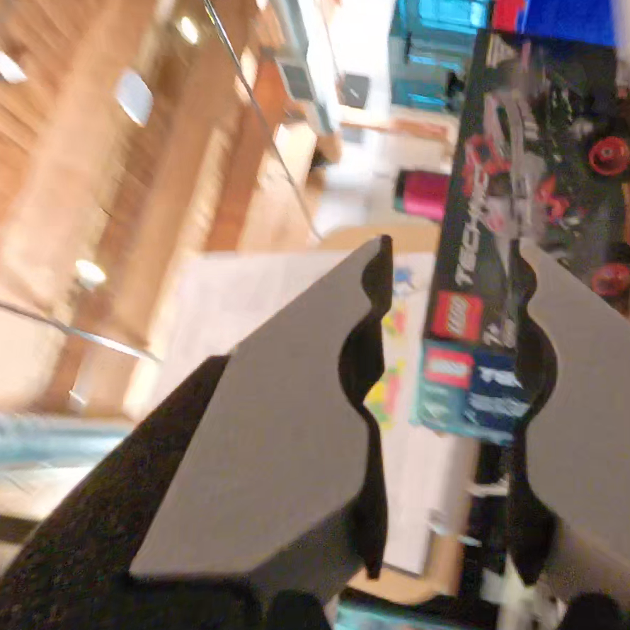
I want to know how far the point at (x=611, y=522) is from the camera.
0.063 meters
I want to know how far the point at (x=457, y=424) is from the camera.
0.416 meters
I want to know how far the point at (x=321, y=429) is from the camera.
0.084 meters
I want to know how far the point at (x=449, y=507) is from the camera.
0.457 meters
I want to know how far the point at (x=58, y=56) is from the camera.
3.959 meters
I want to know how far the point at (x=214, y=531) is from the camera.
0.073 meters
Could you estimate how far the point at (x=208, y=581) is from the camera?
0.068 meters
